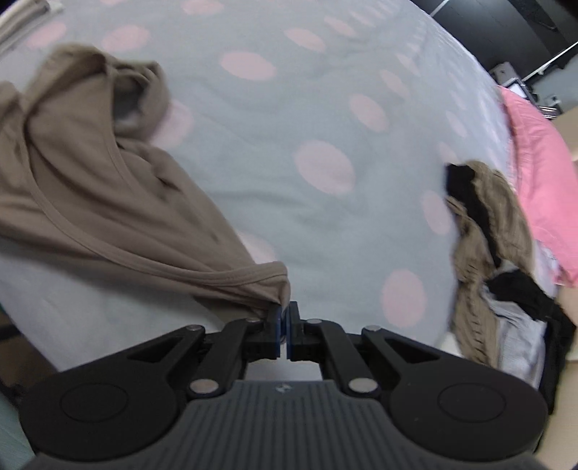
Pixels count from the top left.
If I drew a straight line from the point at (x=458, y=126) to the point at (x=59, y=245), how long would it be? (Unit: m) Leave out the unit. Answer: 0.700
Order the point at (x=88, y=65) and the point at (x=246, y=110) by distance to the camera: which is closest? Answer: point at (x=88, y=65)
I need the actual distance from the point at (x=504, y=134) to the point at (x=246, y=110), not the on-screen one. (Unit: m) Leave out the unit. Answer: 0.912
I want the depth gap: how far behind the point at (x=132, y=267) is the point at (x=458, y=126)? (Unit: m) Leave out the unit. Answer: 0.317
